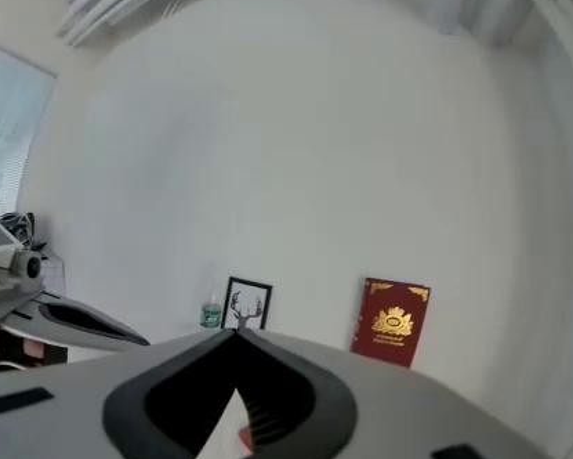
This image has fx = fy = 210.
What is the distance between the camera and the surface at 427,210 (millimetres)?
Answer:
Around 589 mm.
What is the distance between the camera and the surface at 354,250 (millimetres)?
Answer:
Around 624 mm.
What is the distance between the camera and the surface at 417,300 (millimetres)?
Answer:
Around 524 mm.
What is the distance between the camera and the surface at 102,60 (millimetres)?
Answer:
Around 1156 mm.
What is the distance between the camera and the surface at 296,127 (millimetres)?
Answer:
Around 698 mm.
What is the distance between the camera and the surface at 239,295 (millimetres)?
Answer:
Around 664 mm.
